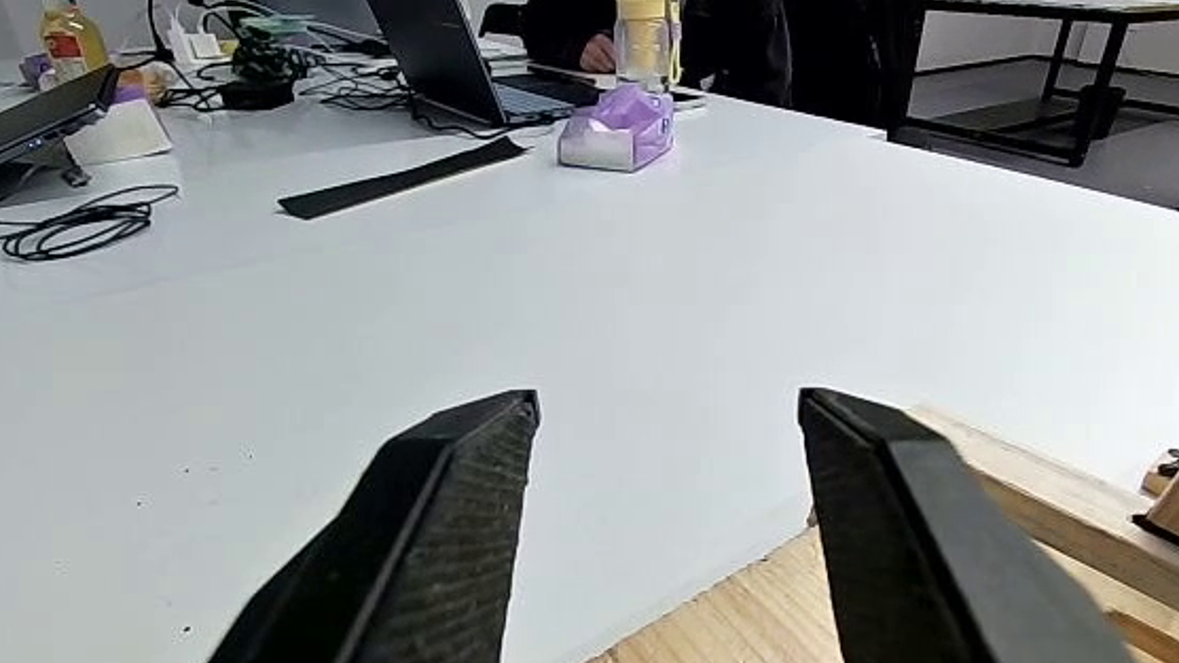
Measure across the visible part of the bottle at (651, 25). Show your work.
Actual size ~ 8.2 cm
Opposite edges: (617, 27), (679, 25)
Apparent size = sqrt((679 - 617)**2 + (27 - 25)**2) = 62 px
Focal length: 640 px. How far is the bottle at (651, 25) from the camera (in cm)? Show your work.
Depth = focal length * actual size / apparent size = 640 * 8.2 / 62 = 84.6 cm
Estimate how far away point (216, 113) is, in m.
0.919
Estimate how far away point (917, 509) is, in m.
0.065
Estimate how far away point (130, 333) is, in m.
0.392
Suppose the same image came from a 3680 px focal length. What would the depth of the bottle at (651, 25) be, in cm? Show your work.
Depth = focal length * actual size / apparent size = 3680 * 8.2 / 62 = 486.7 cm
